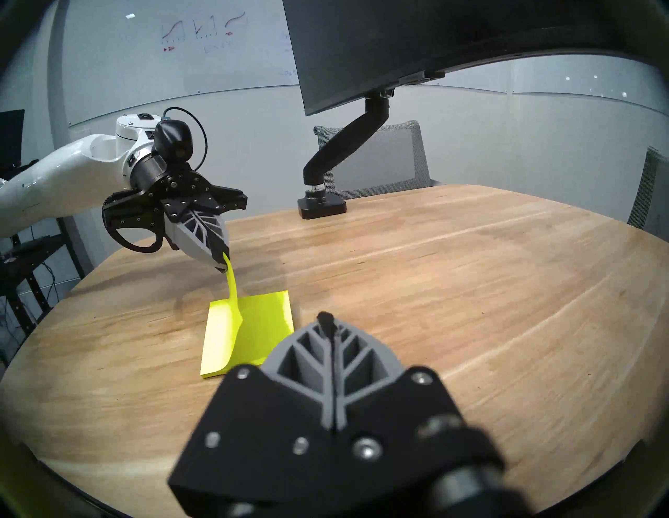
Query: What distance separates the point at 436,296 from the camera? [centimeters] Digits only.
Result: 25.4
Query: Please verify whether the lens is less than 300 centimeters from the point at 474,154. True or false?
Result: true
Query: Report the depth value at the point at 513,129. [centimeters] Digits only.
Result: 208.6
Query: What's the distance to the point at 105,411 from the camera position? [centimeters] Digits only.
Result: 14.9
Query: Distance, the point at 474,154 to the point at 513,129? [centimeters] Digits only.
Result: 53.4
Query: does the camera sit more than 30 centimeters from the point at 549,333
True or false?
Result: false
